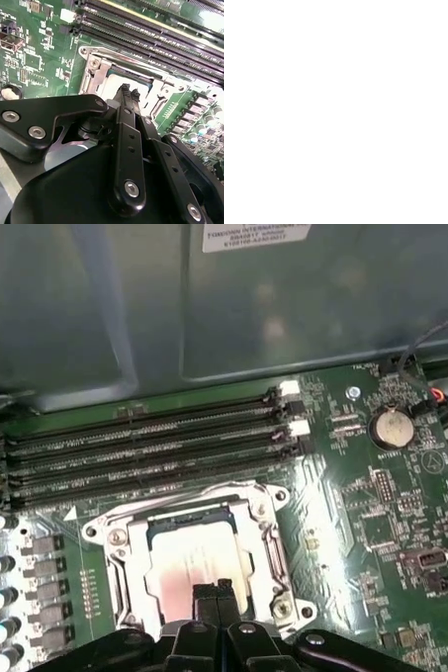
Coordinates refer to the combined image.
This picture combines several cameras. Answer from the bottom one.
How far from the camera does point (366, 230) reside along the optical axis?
11.6 cm

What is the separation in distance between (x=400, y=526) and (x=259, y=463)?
0.255 ft

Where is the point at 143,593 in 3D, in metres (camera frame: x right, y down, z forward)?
(-0.036, 0.066, 0.176)

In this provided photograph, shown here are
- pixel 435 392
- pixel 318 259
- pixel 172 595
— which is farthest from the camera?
pixel 435 392

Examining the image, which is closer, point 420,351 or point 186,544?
point 186,544

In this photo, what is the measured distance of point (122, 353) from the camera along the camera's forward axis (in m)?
0.158

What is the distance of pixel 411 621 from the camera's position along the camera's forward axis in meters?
0.196

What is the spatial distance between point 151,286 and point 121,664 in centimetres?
10.6

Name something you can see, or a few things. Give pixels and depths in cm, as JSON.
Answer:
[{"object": "cover", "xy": [195, 514], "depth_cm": 18.7}, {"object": "capacitors", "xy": [1, 600], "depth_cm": 16.5}, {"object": "white label", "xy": [258, 224], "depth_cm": 10.3}, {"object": "cpu", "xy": [192, 563], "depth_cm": 18.0}]

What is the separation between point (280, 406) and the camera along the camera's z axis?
196mm

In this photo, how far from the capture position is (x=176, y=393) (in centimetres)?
20.3

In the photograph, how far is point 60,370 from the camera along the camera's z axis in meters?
0.161

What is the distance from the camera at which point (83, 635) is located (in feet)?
0.573

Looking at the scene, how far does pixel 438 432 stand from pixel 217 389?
0.398 ft

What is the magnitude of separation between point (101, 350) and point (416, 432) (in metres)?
0.167

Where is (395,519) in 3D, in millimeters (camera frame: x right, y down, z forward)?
(87, 36, 205)

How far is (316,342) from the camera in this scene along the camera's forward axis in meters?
0.187

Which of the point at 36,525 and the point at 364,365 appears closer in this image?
the point at 36,525
